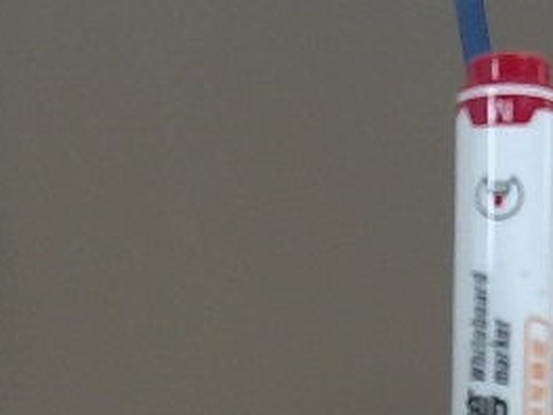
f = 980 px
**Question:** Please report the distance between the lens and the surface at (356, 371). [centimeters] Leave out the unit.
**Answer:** 32.3

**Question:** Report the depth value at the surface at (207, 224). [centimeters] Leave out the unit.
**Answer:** 33.7

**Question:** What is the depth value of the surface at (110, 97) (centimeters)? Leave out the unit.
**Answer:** 34.7

